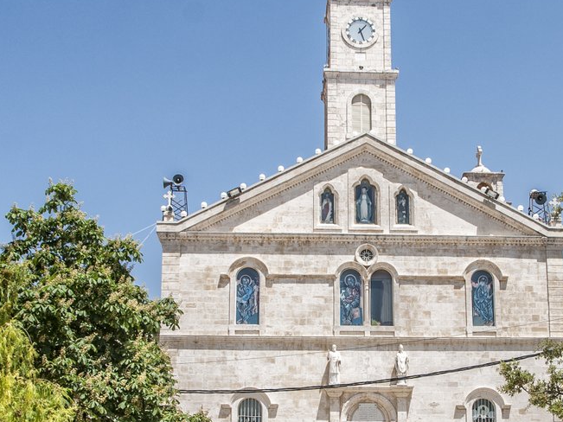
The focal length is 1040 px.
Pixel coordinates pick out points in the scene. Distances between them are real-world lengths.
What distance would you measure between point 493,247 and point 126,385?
61.0 feet

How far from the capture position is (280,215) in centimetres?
3841

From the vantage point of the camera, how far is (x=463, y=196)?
38285mm

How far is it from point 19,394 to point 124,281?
9.69m

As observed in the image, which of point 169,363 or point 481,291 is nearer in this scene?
point 169,363

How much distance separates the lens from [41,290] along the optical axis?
2312 cm

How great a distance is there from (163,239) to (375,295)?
312 inches

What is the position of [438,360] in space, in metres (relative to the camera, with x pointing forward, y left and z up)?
(36.58, -5.62, -5.33)

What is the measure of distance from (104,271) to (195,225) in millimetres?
14617

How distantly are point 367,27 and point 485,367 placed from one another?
16.3 metres

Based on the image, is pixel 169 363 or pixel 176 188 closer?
pixel 169 363

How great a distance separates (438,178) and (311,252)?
5.53m

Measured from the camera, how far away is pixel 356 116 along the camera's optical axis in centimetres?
4357

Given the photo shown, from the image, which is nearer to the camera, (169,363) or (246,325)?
(169,363)

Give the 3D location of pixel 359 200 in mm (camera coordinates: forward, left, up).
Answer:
(38646, -2916, 400)

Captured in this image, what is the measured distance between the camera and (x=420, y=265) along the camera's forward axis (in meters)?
37.7

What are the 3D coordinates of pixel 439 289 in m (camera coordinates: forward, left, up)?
(37.51, -5.78, -2.86)

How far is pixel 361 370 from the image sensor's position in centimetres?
3662

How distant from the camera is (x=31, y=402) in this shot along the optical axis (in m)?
14.8

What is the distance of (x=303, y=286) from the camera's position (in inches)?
1479

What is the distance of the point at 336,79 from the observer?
43.9 m
